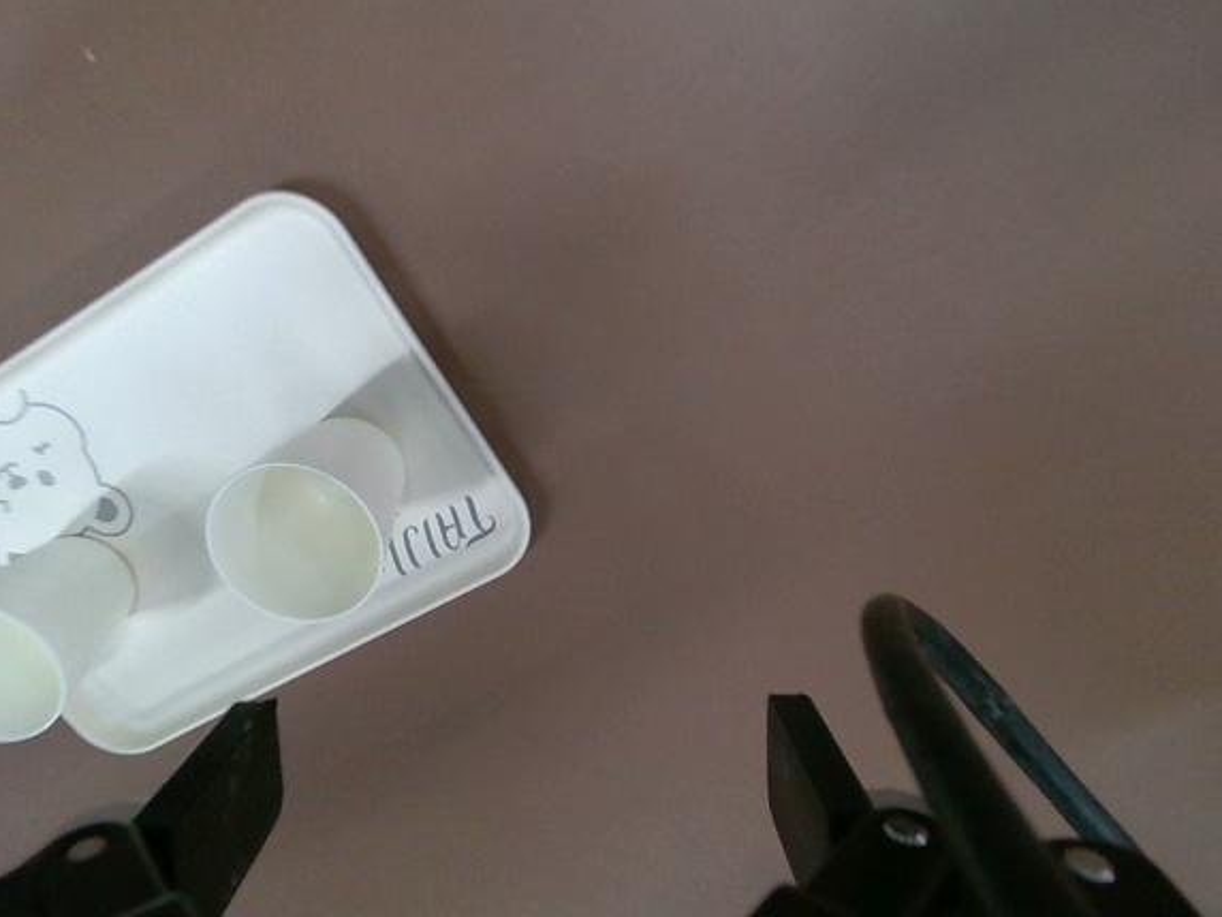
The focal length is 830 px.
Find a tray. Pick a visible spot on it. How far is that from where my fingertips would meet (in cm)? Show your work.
Where the fingertips would meet: at (522, 708), depth ≈ 16.4 cm
Tray: at (261, 330), depth ≈ 40.1 cm
Forward = object depth − fingertip depth = 40.1 − 16.4 = 23.7 cm
Right of the fingertips ≈ -14.3 cm
Down from the fingertips ≈ -9.7 cm
Total distance = √(forward² + right² + down²) = √(23.7² + (-14.3)² + (-9.7)²) = 29.3 cm
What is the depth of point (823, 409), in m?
0.408
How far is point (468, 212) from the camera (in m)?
0.383
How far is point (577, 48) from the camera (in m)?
0.357
